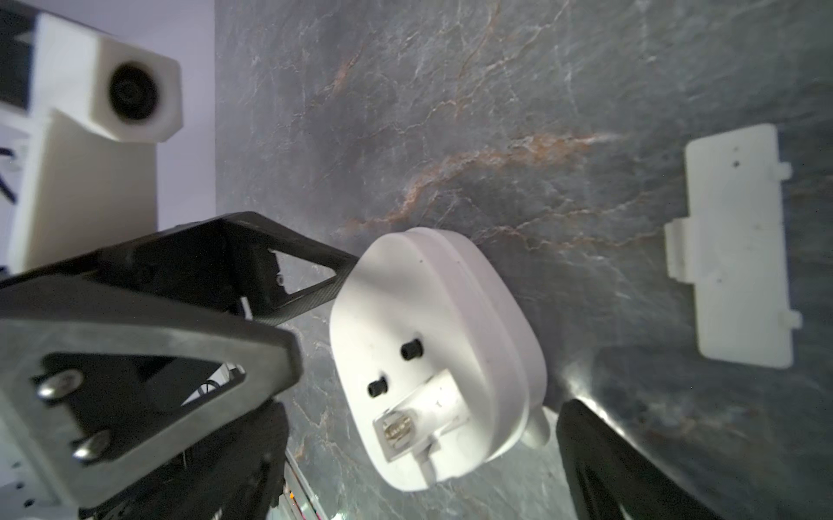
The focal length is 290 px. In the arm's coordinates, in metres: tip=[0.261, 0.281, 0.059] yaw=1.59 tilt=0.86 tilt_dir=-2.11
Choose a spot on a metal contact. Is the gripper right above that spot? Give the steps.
Metal contact: at (397, 427)
Spot straight below the gripper: (441, 406)
Offset right in the picture ≈ -0.017 m
Offset up in the picture ≈ -0.013 m
Picture right, in the arm's axes = (cos(yaw), sin(yaw)) = (cos(1.59), sin(1.59)) = (-0.019, 1.000)
Picture up, in the arm's axes = (-sin(yaw), cos(yaw)) = (-1.000, -0.019)
Move = offset right · picture right + offset up · picture up = -0.017 · (-0.019, 1.000) + (-0.013) · (-1.000, -0.019) = (0.013, -0.017) m
Goal = tip + move = (0.261, 0.281) + (0.013, -0.017) = (0.274, 0.264) m
Distance to move = √(0.013² + (-0.017)²) = 0.021 m
Lined up (within 0.02 m)? 0.021 ≥ 0.02, so no
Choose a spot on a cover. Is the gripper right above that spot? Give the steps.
Cover: at (730, 247)
Spot straight below the gripper: (441, 406)
Offset right in the picture ≈ 0.069 m
Offset up in the picture ≈ 0.053 m
Picture right, in the arm's axes = (cos(yaw), sin(yaw)) = (cos(1.59), sin(1.59)) = (-0.019, 1.000)
Picture up, in the arm's axes = (-sin(yaw), cos(yaw)) = (-1.000, -0.019)
Move = offset right · picture right + offset up · picture up = 0.069 · (-0.019, 1.000) + 0.053 · (-1.000, -0.019) = (-0.054, 0.068) m
Goal = tip + move = (0.261, 0.281) + (-0.054, 0.068) = (0.207, 0.349) m
Distance to move = √((-0.054)² + 0.068²) = 0.087 m
Lined up (within 0.02 m)? 0.087 ≥ 0.02, so no
